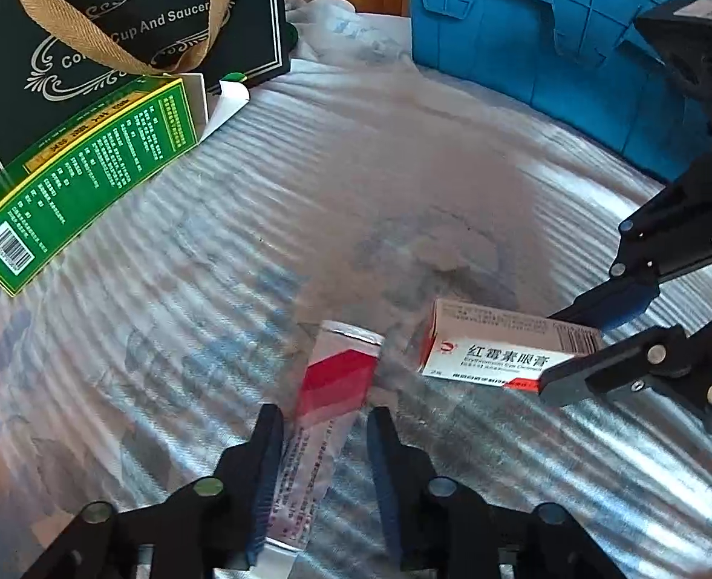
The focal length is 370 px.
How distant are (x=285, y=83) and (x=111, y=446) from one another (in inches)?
11.62

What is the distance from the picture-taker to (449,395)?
0.13 meters

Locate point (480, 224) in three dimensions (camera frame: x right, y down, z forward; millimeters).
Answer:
(65, -35, 186)

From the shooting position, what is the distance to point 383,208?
187 mm

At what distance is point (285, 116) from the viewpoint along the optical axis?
0.24 m

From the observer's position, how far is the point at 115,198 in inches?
7.39

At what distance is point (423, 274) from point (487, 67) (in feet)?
0.80

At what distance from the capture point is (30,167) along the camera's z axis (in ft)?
0.45

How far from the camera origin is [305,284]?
0.514ft

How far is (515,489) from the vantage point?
111 millimetres

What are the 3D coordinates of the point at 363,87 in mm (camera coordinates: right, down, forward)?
(9, -167, 276)

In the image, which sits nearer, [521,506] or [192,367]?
[521,506]

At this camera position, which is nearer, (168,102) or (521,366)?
(521,366)

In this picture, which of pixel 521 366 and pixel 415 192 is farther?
pixel 415 192

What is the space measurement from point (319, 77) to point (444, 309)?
25.9 cm

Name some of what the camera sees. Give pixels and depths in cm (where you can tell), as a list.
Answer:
- pale striped sheet [201, 275]: 15.7 cm
- blue plastic crate [533, 3]
- red-and-white ointment tube [335, 379]: 12.5 cm

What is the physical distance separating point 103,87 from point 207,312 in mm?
183

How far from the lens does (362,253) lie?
0.553 ft
